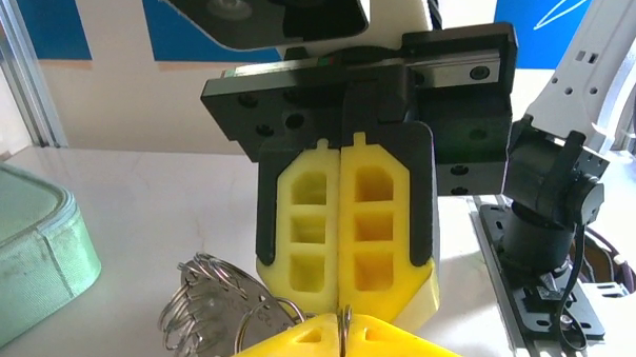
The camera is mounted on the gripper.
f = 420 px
Q: Right or left: which way to slide the gripper toward the mint-green rounded case located at (50, 262)? Reply in plain English.
A: Left.
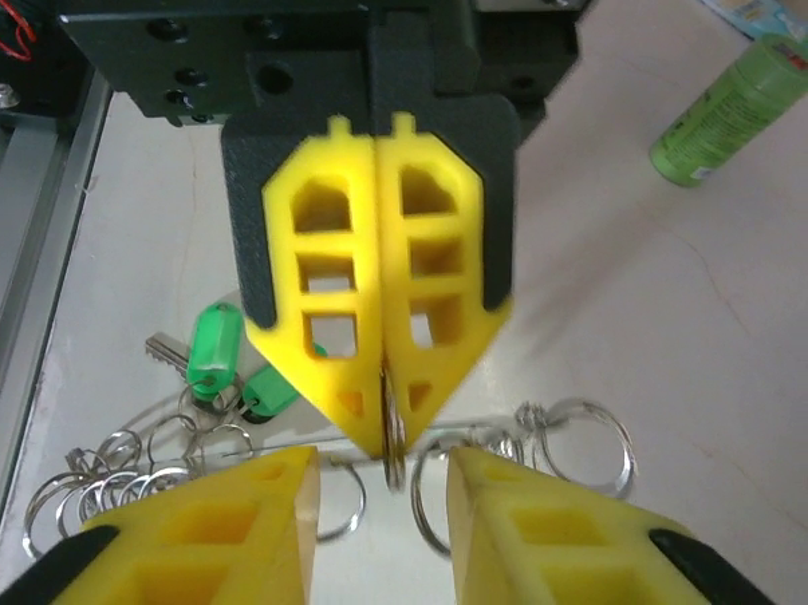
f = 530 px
Q: Right or left: which way to slide the gripper toward the green cylinder located at (756, 90)? Reply in plain English.
A: Right.
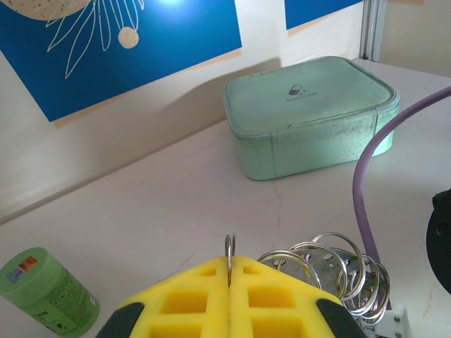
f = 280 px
Q: Right or left: which way to slide the gripper toward the mint-green rounded case located at (309, 115)? Reply in plain English.
A: Right.
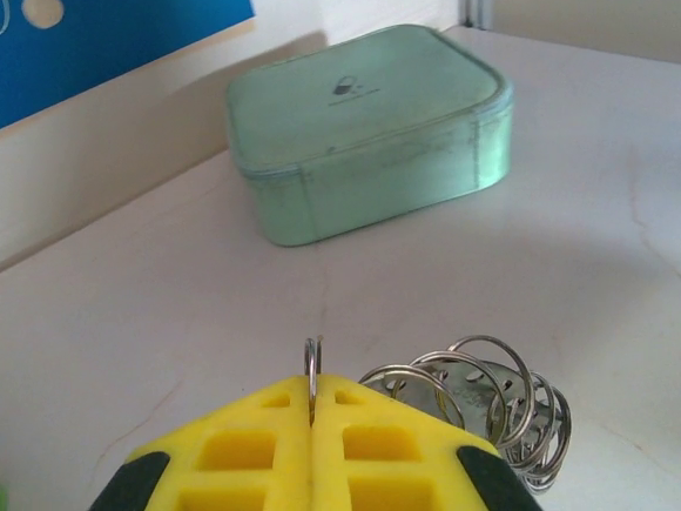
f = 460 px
Q: Right or left: which way to slide the gripper toward the mint-green rounded case located at (373, 128)? Reply in plain English.
A: Right.
